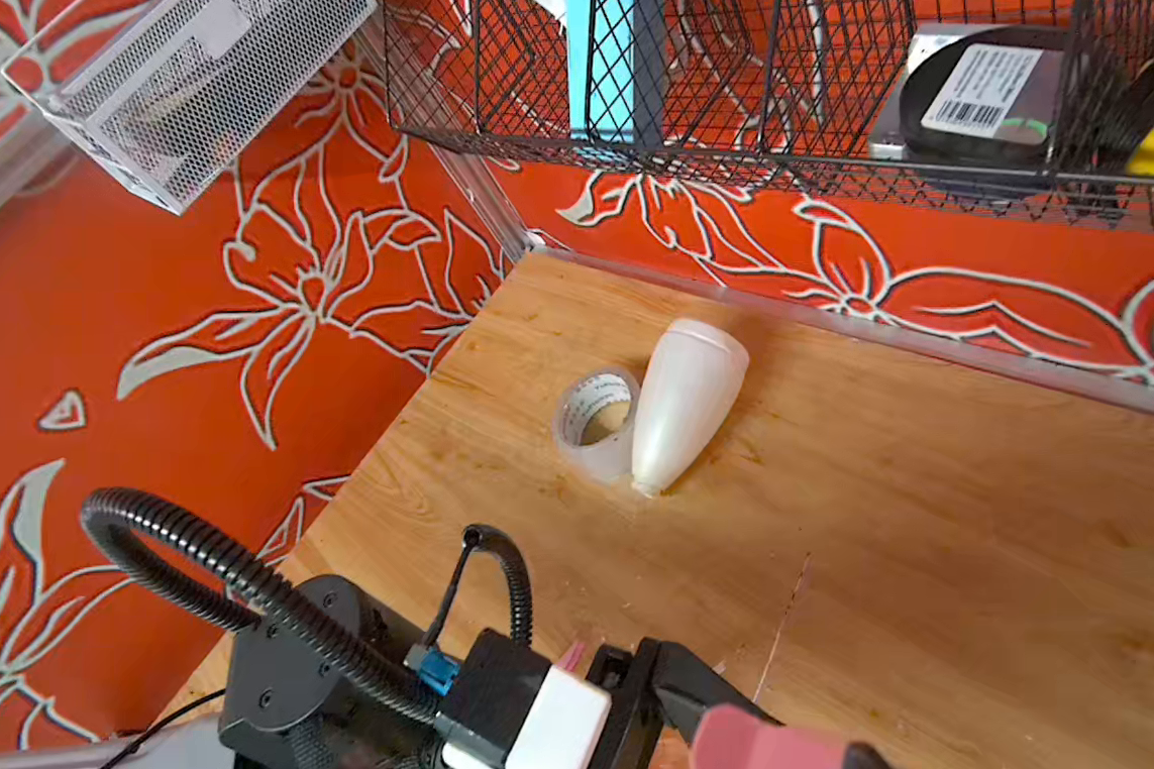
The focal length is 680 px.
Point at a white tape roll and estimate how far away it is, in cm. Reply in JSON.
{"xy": [607, 386], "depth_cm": 66.5}
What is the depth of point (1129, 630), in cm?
40.3
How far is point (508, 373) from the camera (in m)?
0.80
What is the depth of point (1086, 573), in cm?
42.8
